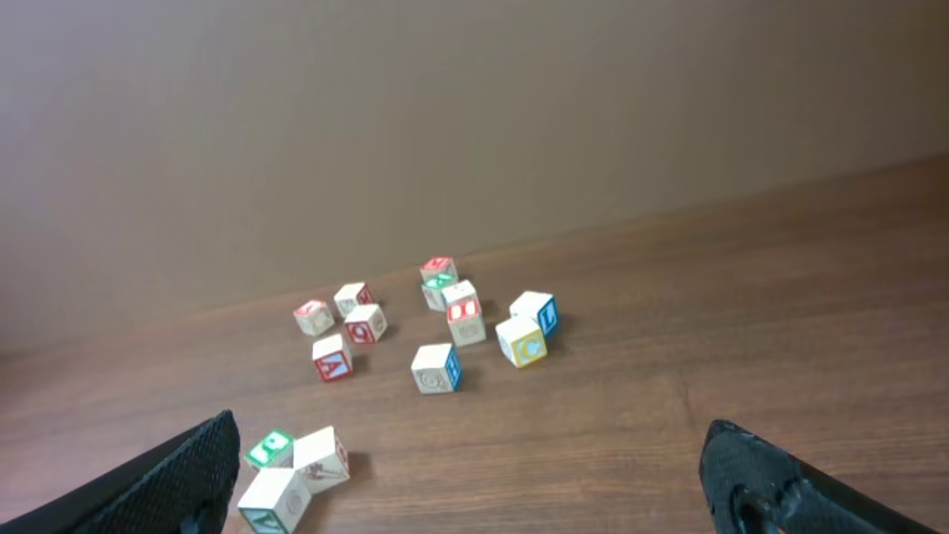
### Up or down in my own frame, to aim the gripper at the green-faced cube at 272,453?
Shift down.

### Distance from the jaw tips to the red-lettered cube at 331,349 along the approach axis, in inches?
Approx. 12.3 inches.

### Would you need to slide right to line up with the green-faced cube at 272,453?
no

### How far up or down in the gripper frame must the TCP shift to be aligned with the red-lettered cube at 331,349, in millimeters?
It's 192 millimeters down in the gripper's frame.

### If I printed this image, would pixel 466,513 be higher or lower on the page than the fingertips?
In the image, pixel 466,513 appears lower than the fingertips.

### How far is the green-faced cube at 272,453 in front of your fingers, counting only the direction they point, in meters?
0.187 meters in the pointing direction.

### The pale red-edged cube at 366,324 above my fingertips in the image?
Yes.

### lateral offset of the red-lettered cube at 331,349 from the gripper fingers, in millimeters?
About 135 millimeters left.

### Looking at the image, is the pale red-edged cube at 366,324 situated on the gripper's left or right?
Left, I think.

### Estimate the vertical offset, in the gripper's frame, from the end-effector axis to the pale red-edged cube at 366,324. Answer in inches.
The gripper should go 7.5 inches down.

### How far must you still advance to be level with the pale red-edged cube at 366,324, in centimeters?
Roughly 35.7 centimeters.

